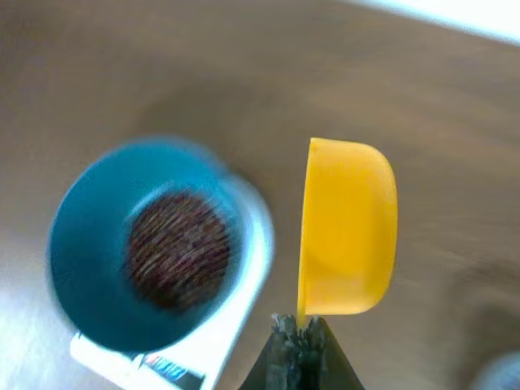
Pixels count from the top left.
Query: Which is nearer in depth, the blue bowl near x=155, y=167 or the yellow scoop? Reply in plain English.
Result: It looks like the yellow scoop is nearer.
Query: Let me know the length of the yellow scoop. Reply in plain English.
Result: About 2.0 inches.
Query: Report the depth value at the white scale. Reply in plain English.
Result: Around 13.3 inches.
